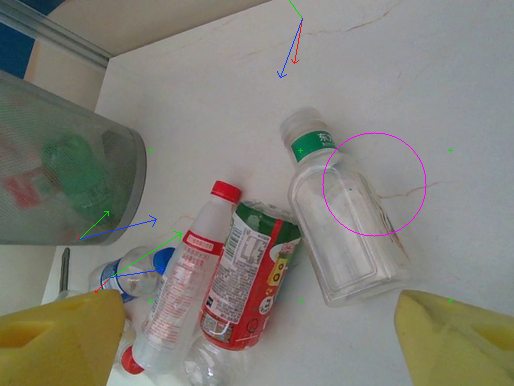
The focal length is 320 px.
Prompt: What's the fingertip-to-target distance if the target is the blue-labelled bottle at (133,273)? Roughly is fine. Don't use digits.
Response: thirty-two centimetres

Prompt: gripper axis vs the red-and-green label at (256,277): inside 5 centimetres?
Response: no

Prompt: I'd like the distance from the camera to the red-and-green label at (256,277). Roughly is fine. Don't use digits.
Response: twenty-six centimetres

